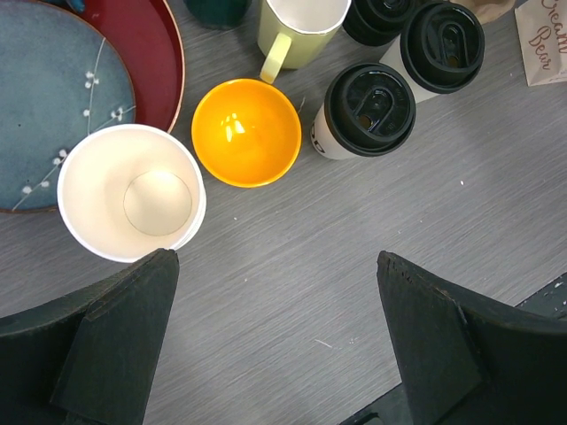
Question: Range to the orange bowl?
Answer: 39.2 centimeters.

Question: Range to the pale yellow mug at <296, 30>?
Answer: 30.9 centimeters.

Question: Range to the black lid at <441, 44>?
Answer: 32.5 centimeters.

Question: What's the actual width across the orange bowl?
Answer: 11.1 centimeters.

